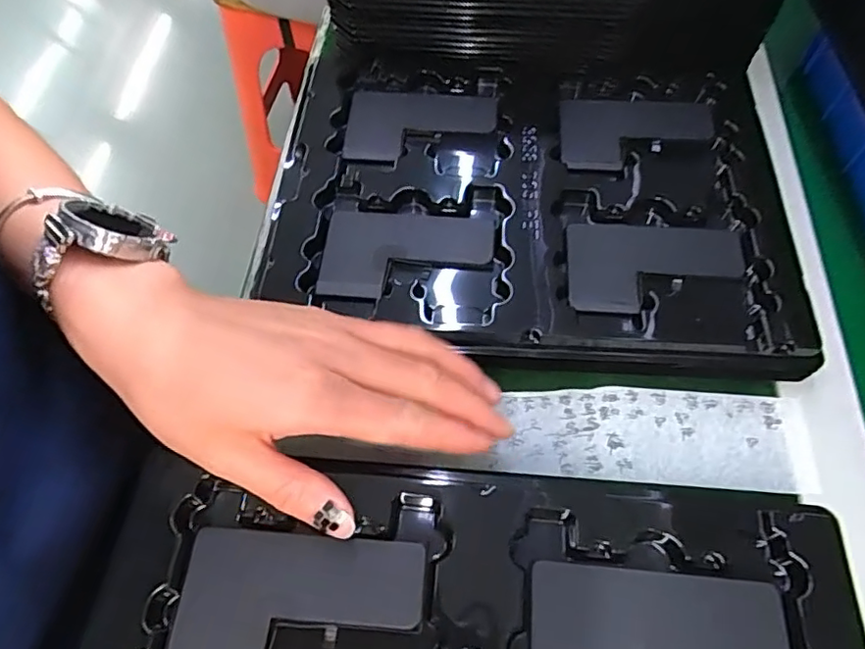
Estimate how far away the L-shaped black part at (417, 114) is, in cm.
38.4
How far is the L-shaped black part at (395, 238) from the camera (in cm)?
33.0
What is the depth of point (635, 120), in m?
0.370
